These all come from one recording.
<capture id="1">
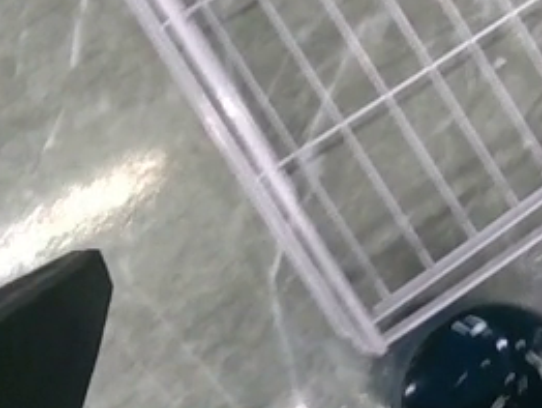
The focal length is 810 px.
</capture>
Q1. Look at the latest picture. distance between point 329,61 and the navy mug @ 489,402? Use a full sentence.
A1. The straight-line distance between point 329,61 and the navy mug @ 489,402 is 0.198 m.

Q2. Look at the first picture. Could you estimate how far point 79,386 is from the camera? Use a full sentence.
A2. The image puts point 79,386 at a depth of 0.144 m.

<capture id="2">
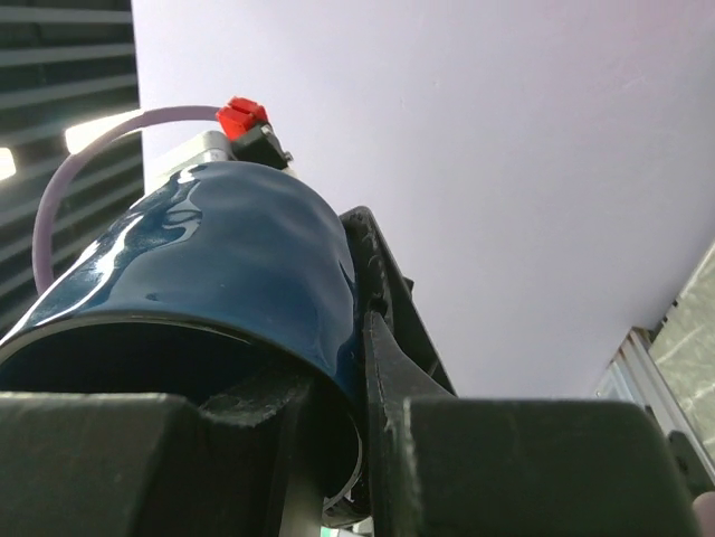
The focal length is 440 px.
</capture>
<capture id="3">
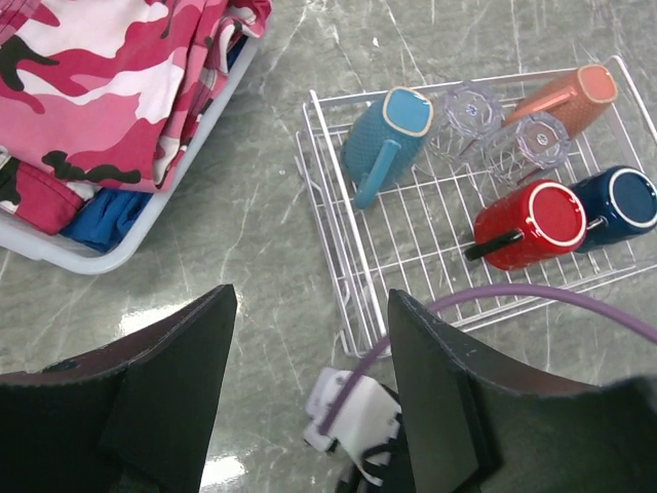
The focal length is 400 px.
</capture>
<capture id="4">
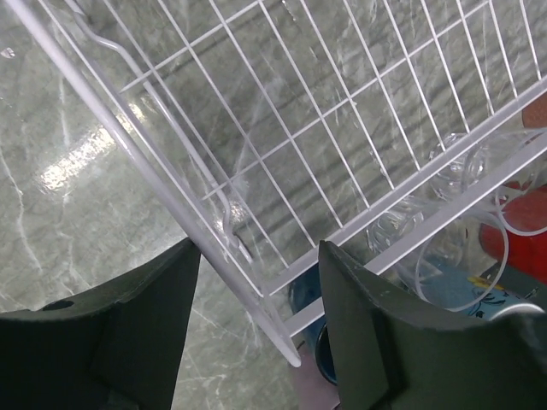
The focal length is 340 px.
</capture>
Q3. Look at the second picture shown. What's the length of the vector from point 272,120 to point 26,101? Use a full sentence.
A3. Measured in 3D, the distance from point 272,120 to point 26,101 is 1.787 m.

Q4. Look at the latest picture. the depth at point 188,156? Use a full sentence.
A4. The distance from the camera to point 188,156 is 0.266 m.

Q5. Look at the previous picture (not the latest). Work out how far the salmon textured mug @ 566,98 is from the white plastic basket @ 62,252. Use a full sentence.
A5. The segment joining the salmon textured mug @ 566,98 and the white plastic basket @ 62,252 has a length of 0.534 m.

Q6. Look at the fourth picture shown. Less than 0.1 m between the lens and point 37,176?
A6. No.

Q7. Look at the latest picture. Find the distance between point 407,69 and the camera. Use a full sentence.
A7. From the lens, point 407,69 is about 0.293 m away.

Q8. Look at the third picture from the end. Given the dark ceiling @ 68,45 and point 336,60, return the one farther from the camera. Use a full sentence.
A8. Measured from the camera, the farther of the dark ceiling @ 68,45 and point 336,60 is the dark ceiling @ 68,45.

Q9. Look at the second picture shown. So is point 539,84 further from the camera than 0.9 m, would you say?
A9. No.

